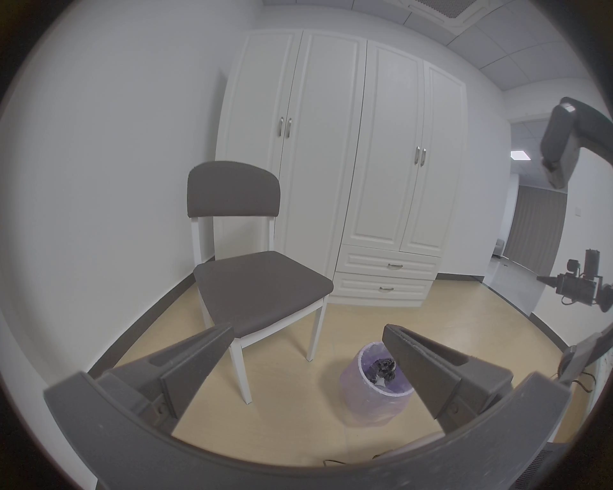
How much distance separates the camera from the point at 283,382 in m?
0.558

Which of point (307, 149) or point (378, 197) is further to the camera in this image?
point (378, 197)

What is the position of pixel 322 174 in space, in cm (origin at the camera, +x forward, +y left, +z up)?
(85.1, -9.0, 38.6)

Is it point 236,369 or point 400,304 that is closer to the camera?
point 236,369

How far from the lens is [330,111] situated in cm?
73.4

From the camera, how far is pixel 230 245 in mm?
984

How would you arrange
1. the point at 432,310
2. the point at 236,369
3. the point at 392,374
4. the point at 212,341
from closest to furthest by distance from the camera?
the point at 212,341 < the point at 236,369 < the point at 392,374 < the point at 432,310

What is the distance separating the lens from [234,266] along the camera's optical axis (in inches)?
22.20

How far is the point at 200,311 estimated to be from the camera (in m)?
0.837

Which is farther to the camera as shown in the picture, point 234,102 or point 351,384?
point 234,102

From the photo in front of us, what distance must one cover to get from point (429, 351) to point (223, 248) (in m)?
1.102

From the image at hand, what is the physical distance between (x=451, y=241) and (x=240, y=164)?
2137 millimetres

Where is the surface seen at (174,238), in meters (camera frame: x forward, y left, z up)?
(0.841, 0.795, 0.042)

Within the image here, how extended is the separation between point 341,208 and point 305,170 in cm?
28.6

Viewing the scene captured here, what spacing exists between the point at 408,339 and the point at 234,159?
102.9cm

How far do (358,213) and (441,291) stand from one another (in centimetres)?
140.1

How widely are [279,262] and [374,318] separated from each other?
79.0cm

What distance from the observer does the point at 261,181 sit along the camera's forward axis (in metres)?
0.643

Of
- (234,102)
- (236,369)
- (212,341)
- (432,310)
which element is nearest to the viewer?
(212,341)

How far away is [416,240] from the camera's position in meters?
0.958

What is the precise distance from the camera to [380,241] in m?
0.965

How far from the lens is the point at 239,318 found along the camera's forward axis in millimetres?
339

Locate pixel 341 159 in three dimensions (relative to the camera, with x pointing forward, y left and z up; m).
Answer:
(0.822, -0.189, 0.462)
